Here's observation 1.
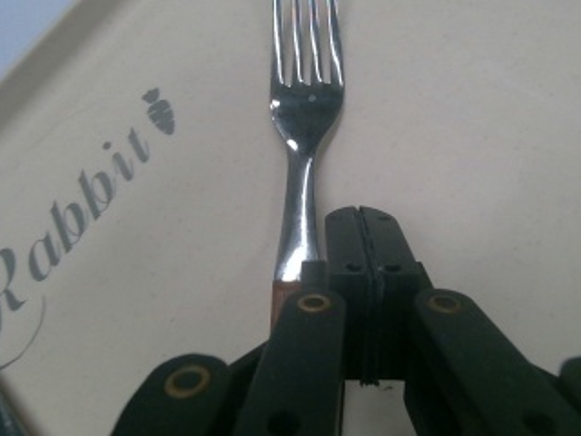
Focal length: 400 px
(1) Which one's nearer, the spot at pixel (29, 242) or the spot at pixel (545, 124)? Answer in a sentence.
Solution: The spot at pixel (545, 124) is in front.
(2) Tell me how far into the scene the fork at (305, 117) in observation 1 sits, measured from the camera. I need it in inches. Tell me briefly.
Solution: Roughly 5.0 in.
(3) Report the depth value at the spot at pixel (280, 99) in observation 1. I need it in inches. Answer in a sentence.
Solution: It's roughly 5.1 in from the lens.
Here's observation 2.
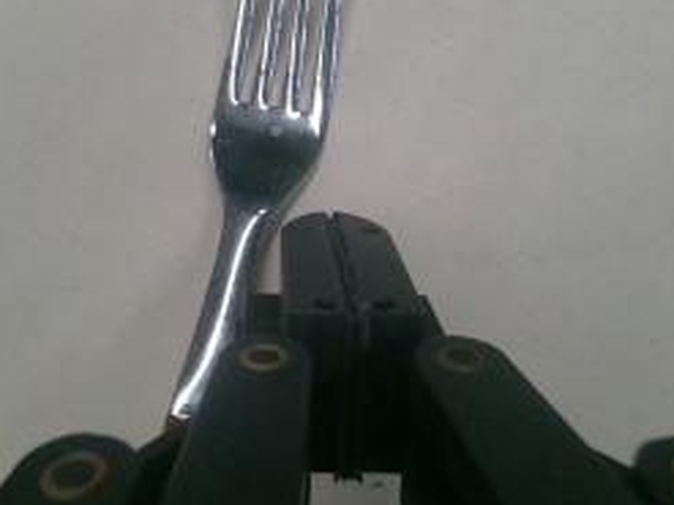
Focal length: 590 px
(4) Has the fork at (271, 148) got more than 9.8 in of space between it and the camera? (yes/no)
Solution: no
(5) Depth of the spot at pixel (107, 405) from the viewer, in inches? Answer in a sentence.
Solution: I'd say 4.4 in.
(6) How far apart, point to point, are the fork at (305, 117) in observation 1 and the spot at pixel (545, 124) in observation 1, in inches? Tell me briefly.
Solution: ~2.9 in
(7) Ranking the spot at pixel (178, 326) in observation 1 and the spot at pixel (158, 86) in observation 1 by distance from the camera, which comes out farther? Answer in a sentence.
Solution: That's the spot at pixel (158, 86) in observation 1.
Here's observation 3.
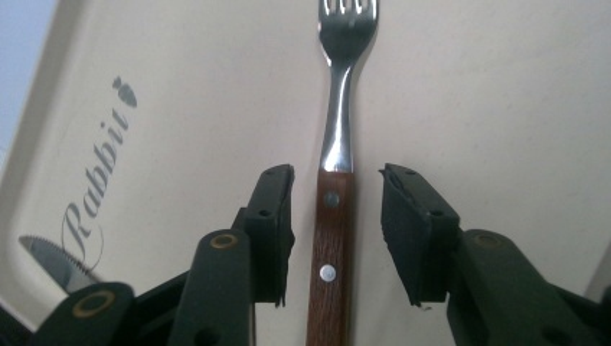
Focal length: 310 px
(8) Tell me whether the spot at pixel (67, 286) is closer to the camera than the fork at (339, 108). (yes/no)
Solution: no
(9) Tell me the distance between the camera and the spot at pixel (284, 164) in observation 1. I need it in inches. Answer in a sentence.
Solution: It's roughly 4.9 in from the lens.
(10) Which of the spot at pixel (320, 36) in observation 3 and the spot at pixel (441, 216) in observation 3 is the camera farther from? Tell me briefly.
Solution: The spot at pixel (320, 36) in observation 3, I'd say.
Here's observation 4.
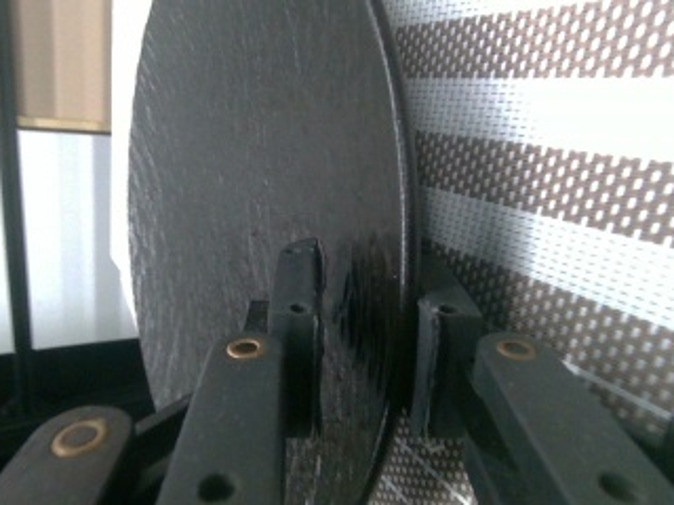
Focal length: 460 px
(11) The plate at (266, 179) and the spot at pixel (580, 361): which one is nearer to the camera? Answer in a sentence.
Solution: The spot at pixel (580, 361) is in front.
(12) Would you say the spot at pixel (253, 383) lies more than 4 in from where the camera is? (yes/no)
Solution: no
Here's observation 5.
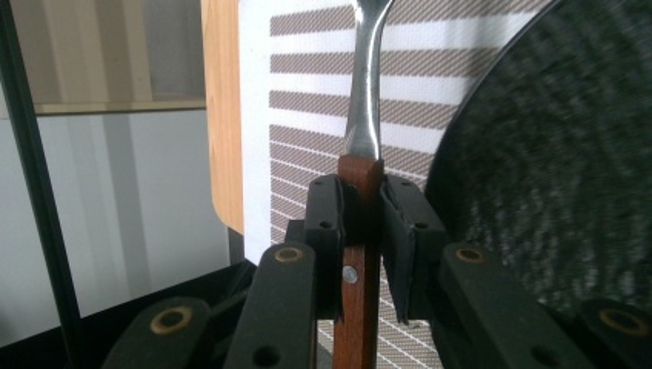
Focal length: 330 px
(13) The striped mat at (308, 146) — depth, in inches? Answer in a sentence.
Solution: Its depth is about 8.3 in.
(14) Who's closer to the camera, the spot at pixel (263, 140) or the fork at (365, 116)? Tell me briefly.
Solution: Going with the fork at (365, 116).
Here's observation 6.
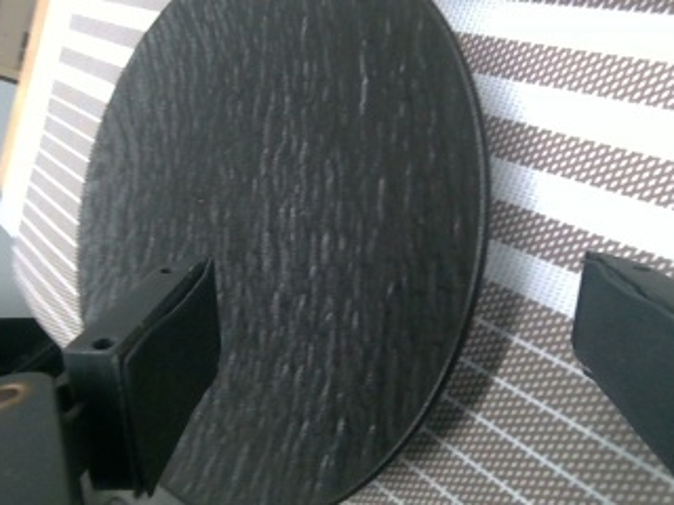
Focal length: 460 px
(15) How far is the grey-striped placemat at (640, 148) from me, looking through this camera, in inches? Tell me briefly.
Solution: About 4.4 in.
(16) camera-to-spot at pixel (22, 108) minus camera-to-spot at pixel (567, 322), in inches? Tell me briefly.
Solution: Roughly 11.1 in farther from the camera.
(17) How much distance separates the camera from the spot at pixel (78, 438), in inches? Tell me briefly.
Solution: Looks like 2.5 in.
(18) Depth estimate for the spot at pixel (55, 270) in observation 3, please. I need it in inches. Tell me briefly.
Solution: Roughly 6.5 in.
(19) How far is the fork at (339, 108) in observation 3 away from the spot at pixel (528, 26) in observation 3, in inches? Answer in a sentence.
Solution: My estimate is 2.8 in.
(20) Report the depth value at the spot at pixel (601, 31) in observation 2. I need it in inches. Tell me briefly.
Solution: About 5.4 in.
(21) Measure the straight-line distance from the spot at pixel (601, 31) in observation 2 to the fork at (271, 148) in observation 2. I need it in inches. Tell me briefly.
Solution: Around 3.1 in, point to point.
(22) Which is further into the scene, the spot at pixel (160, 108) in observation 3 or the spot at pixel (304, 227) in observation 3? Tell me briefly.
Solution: the spot at pixel (160, 108) in observation 3
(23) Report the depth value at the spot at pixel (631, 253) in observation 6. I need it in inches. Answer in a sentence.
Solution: The spot at pixel (631, 253) in observation 6 sits about 4.4 in away.
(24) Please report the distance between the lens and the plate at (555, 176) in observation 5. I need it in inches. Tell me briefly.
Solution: Close to 4.3 in.
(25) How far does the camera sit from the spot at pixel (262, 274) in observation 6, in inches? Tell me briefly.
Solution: Depth: 7.0 in.
